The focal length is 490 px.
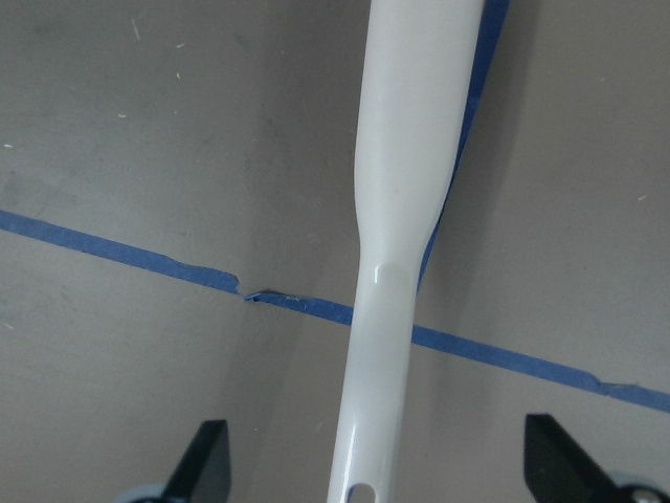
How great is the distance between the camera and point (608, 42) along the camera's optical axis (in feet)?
0.706

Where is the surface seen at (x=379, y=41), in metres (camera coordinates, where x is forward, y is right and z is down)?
(0.173, 0.015, -0.075)

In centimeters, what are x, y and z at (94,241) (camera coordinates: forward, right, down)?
(24.6, -12.3, -0.6)

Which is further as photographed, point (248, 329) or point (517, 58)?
point (248, 329)

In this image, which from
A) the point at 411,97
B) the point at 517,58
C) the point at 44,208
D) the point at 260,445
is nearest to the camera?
the point at 411,97

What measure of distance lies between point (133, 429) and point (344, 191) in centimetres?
17.6

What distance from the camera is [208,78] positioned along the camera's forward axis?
227 millimetres

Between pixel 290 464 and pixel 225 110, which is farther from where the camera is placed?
pixel 290 464

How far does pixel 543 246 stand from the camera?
0.775ft

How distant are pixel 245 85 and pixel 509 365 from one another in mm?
190

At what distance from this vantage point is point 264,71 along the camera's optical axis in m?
0.225

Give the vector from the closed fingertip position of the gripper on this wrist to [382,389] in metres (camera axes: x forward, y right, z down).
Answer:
(0.017, 0.005, -0.008)

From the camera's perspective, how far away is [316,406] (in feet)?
0.853

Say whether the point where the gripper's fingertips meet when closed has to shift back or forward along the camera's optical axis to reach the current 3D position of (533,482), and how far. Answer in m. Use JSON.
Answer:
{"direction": "back", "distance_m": 0.020}

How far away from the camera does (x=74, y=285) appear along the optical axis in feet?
0.826

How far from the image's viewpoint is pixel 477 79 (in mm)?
221

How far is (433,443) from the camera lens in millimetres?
262

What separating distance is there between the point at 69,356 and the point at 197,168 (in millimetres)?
126

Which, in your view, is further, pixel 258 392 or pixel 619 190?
pixel 258 392

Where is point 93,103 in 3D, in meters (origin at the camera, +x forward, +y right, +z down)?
(0.232, -0.116, -0.072)

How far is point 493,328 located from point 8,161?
0.840ft

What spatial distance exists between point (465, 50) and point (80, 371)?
24.6 cm

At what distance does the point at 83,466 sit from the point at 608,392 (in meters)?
0.290

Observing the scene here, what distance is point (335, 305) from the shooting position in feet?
0.812

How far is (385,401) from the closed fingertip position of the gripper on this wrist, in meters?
0.019

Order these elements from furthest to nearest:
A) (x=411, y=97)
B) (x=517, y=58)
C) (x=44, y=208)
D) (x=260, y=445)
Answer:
1. (x=260, y=445)
2. (x=44, y=208)
3. (x=517, y=58)
4. (x=411, y=97)

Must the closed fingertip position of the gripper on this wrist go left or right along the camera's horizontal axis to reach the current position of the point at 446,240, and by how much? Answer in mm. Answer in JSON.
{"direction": "right", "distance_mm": 42}
